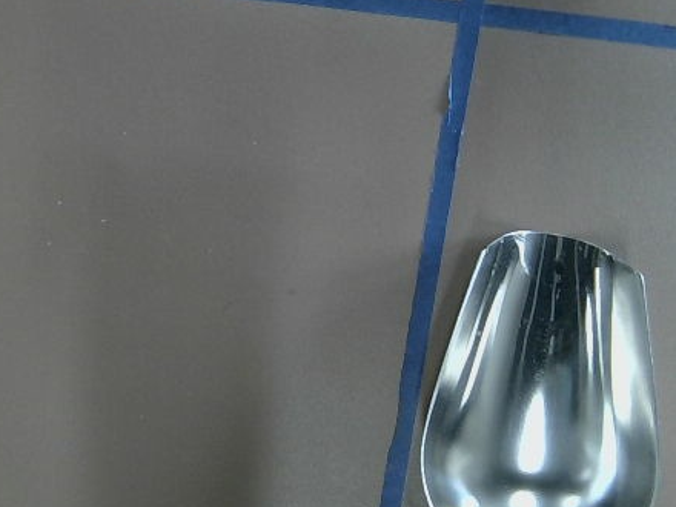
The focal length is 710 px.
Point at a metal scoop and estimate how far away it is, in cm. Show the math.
Pixel: (538, 452)
Edges: (423, 440), (656, 440)
Span in pixels = 656 - 423 = 233 px
True span: about 10.0 cm
Depth = focal length * true span / span in pixels = 710 * 10.0 / 233 = 30.5 cm
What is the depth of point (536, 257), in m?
0.32
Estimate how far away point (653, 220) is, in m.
0.32
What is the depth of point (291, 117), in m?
0.33
